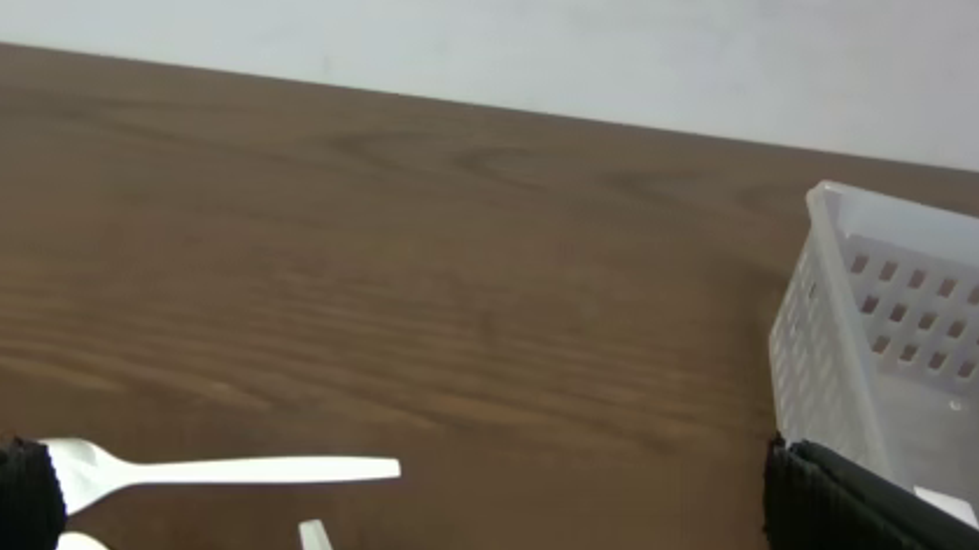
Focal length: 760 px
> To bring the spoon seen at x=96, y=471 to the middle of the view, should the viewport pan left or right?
Left
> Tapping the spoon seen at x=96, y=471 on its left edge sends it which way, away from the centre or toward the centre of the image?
Toward the centre
